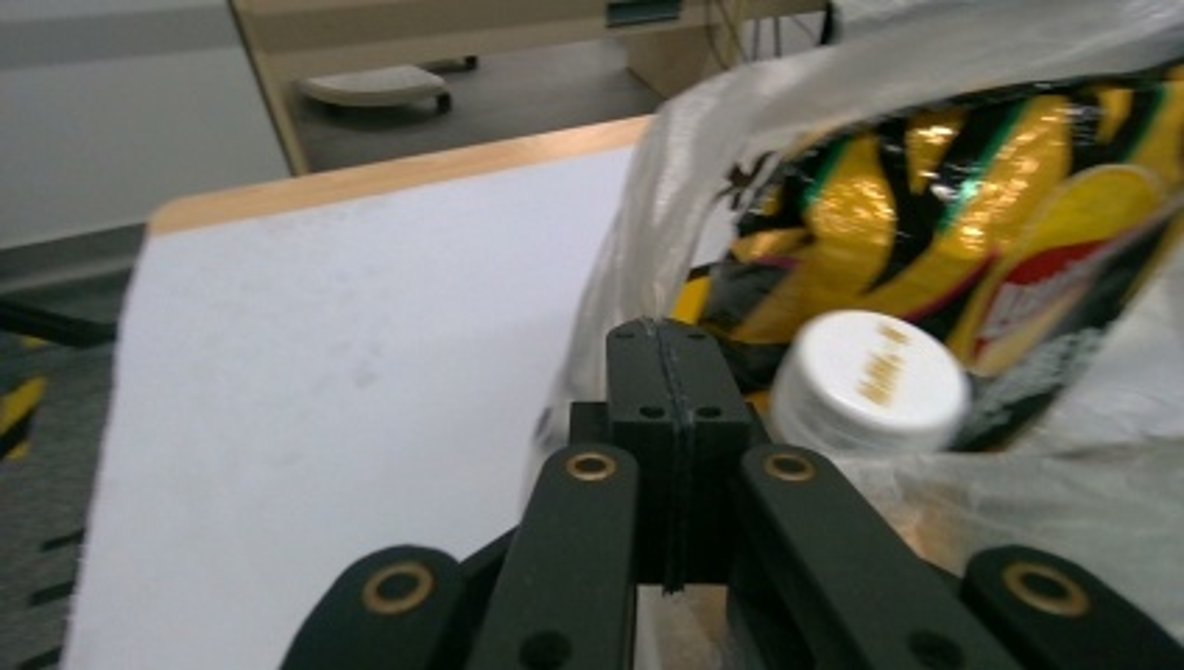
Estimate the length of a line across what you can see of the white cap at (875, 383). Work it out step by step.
Actual size ≈ 3.4 cm
Endpoints: (774, 383), (970, 383)
Size in the image = 970 − 774 = 196 px
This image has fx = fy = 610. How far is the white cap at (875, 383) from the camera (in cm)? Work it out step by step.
Depth = focal length × actual size / size in the image = 610 × 3.4 / 196 = 10.6 cm
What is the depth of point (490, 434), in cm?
30.0
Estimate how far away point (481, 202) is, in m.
0.445
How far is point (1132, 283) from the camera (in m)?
0.160
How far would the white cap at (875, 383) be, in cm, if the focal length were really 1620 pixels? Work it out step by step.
Depth = focal length × actual size / size in the image = 1620 × 3.4 / 196 = 28.1 cm
